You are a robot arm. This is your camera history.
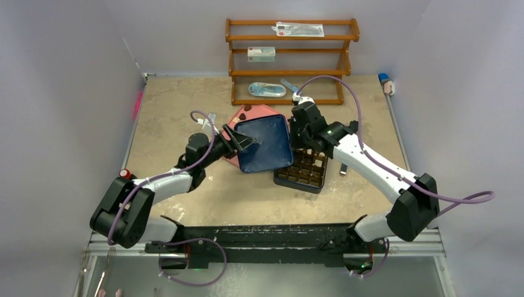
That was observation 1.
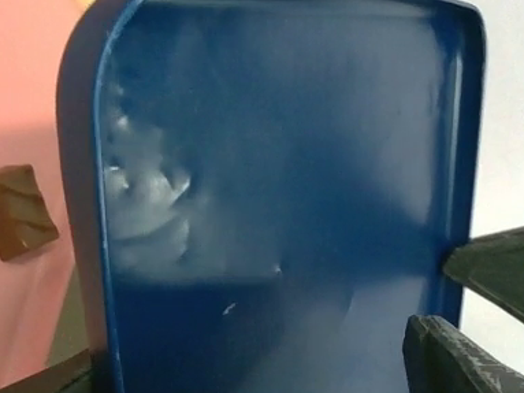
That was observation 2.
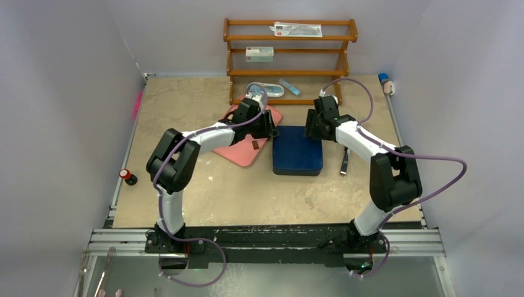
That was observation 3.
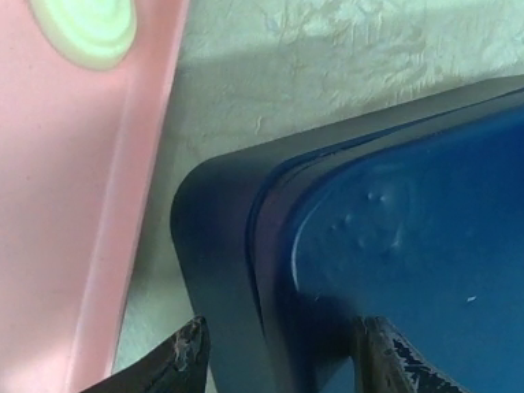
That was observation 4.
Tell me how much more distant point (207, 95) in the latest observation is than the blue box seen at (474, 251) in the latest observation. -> About 30 mm.
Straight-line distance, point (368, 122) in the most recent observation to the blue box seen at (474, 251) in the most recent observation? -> About 58 mm.
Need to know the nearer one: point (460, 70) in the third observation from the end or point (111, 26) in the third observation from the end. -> Point (111, 26) in the third observation from the end.
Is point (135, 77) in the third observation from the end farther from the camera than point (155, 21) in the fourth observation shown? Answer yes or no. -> No.
